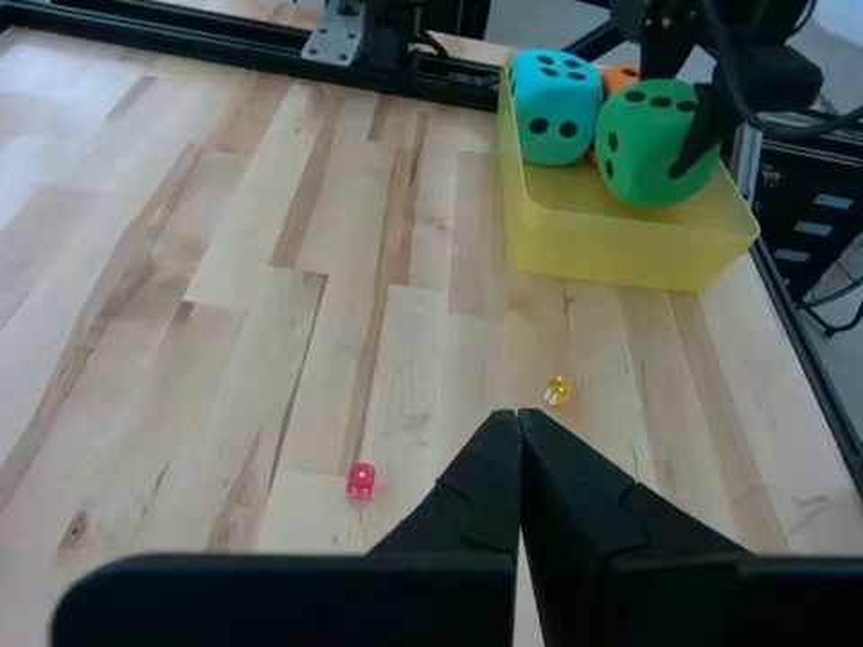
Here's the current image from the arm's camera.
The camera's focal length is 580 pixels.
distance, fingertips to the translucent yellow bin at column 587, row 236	0.337 metres
